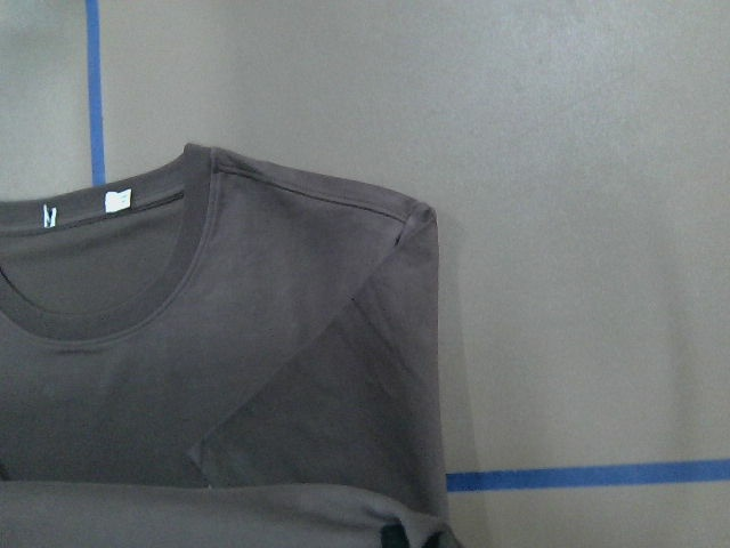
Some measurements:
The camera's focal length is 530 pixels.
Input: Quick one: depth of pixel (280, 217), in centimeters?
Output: Somewhere near 31.3 cm.
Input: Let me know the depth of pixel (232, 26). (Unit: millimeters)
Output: 335 mm or so.
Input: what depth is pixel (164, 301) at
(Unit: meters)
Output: 0.326 m, roughly.
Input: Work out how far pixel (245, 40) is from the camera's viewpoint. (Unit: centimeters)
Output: It's about 33.2 cm away.
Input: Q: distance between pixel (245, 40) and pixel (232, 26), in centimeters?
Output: Straight line: 1.4 cm.
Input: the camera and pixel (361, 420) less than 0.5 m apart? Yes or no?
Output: yes
